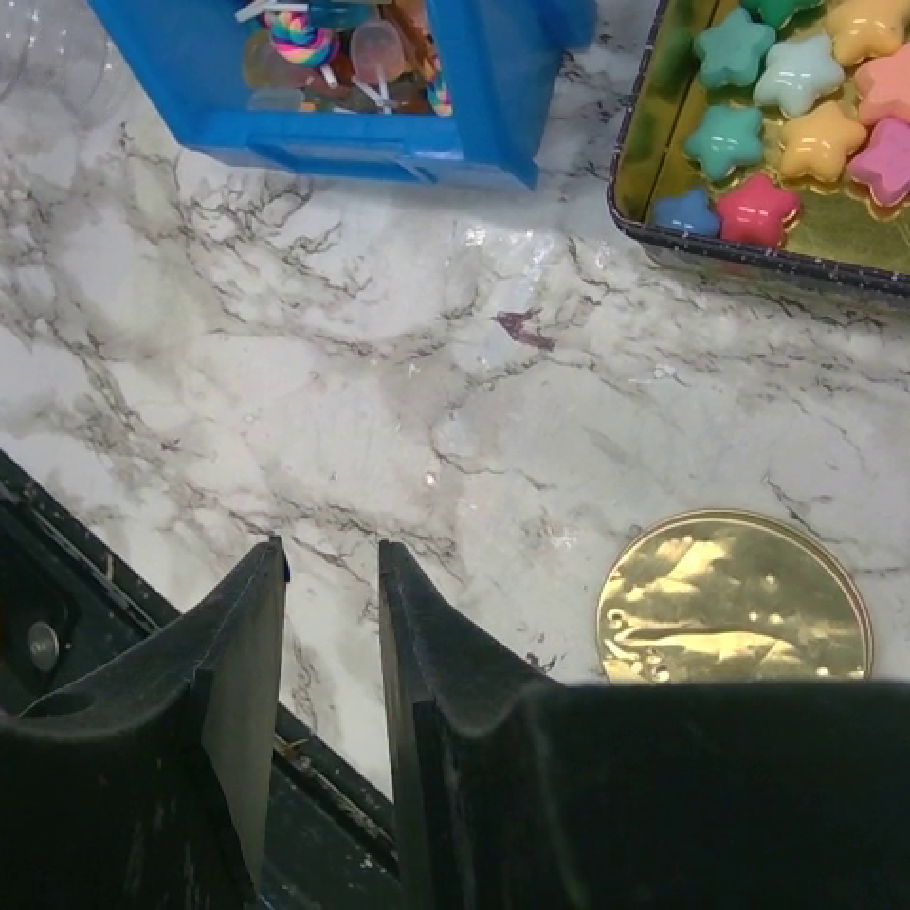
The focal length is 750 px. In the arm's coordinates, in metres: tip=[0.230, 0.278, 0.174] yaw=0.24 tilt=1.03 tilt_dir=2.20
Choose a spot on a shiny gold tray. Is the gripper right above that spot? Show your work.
Shiny gold tray: at (897, 254)
Going straight down, the gripper lands at: (576, 524)
Error right in the image ~ 0.103 m
Error up in the image ~ 0.082 m
Image right, in the arm's axes = (cos(yaw), sin(yaw)) = (cos(0.24), sin(0.24)) = (0.971, 0.238)
Image up, in the arm's axes = (-sin(yaw), cos(yaw)) = (-0.238, 0.971)
Move = error right * image right + error up * image up = 0.103 * (0.971, 0.238) + 0.082 * (-0.238, 0.971) = (0.080, 0.104) m
Target = tip + move = (0.230, 0.278) + (0.080, 0.104) = (0.310, 0.382) m
Distance to move = sqrt(0.080**2 + 0.104**2) = 0.131 m
Lined up (within 0.02 m)? 0.131 >= 0.02, so no
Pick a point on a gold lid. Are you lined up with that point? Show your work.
Gold lid: at (721, 596)
Going straight down, the gripper lands at: (576, 524)
Error right in the image ~ 0.051 m
Error up in the image ~ -0.023 m
Image right, in the arm's axes = (cos(yaw), sin(yaw)) = (cos(0.24), sin(0.24)) = (0.971, 0.238)
Image up, in the arm's axes = (-sin(yaw), cos(yaw)) = (-0.238, 0.971)
Move = error right * image right + error up * image up = 0.051 * (0.971, 0.238) + (-0.023) * (-0.238, 0.971) = (0.055, -0.010) m
Target = tip + move = (0.230, 0.278) + (0.055, -0.010) = (0.285, 0.268) m
Distance to move = sqrt(0.055**2 + (-0.010)**2) = 0.056 m
Lined up (within 0.02 m)? 0.056 >= 0.02, so no
